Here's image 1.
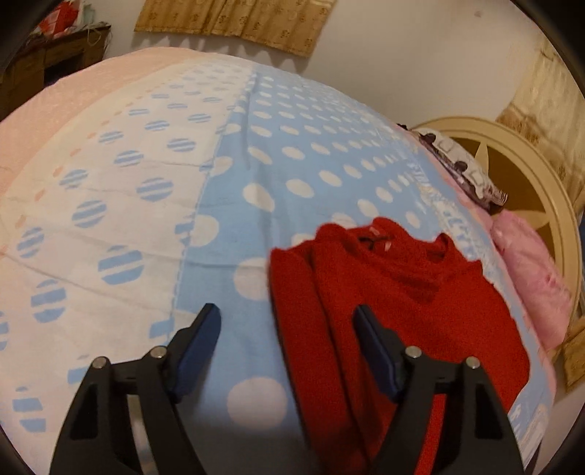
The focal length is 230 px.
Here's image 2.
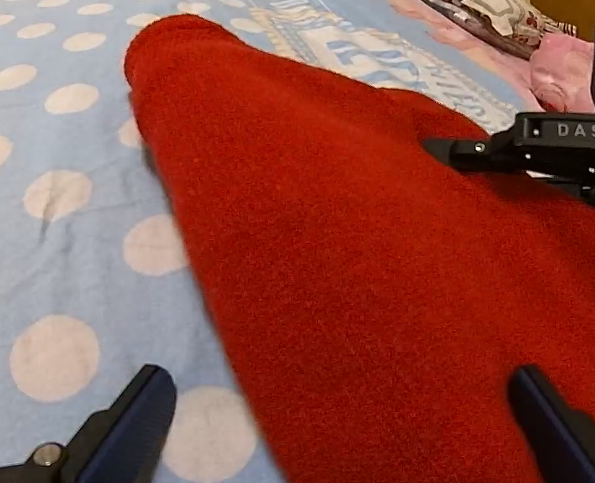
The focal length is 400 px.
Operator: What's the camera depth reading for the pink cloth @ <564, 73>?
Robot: around 0.488 m
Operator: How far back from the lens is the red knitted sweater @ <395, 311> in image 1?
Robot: around 0.143 m
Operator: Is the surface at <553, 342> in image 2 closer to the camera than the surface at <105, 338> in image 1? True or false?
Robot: false
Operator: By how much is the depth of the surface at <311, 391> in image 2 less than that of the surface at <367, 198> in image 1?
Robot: 0.165 m
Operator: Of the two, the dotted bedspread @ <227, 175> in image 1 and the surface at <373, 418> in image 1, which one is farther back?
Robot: the dotted bedspread @ <227, 175> in image 1
